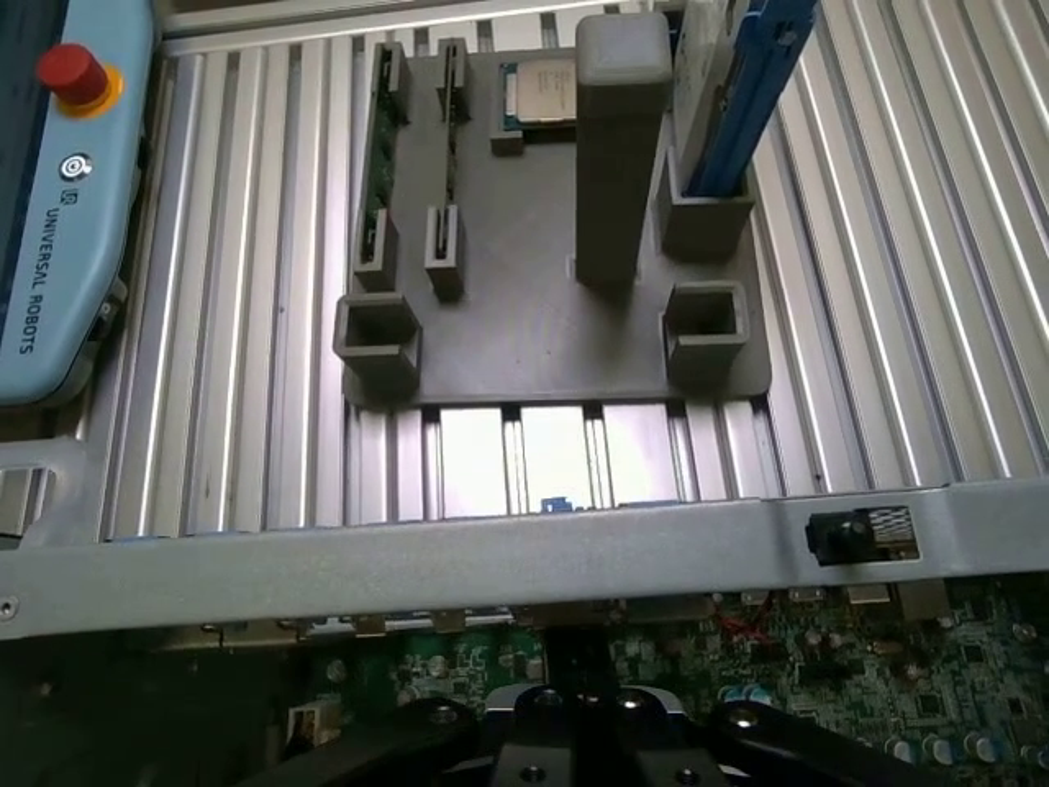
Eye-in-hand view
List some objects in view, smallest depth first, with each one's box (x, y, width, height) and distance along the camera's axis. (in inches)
- gray rectangular block: [575, 13, 97, 274], 7.7 in
- blue plastic part: [685, 0, 133, 198], 8.5 in
- green circuit board: [313, 577, 736, 210], 9.5 in
- blue plastic part: [744, 684, 30, 21], 9.5 in
- blue plastic part: [541, 497, 34, 16], 11.6 in
- gray rectangular block: [662, 280, 89, 112], 11.8 in
- gray rectangular block: [333, 292, 88, 110], 12.2 in
- gray rectangular block: [654, 146, 100, 116], 12.4 in
- gray rectangular block: [352, 208, 46, 84], 12.4 in
- gray rectangular block: [425, 205, 40, 97], 12.4 in
- blue plastic part: [0, 0, 154, 407], 12.7 in
- silver CPU chip: [506, 59, 71, 66], 14.0 in

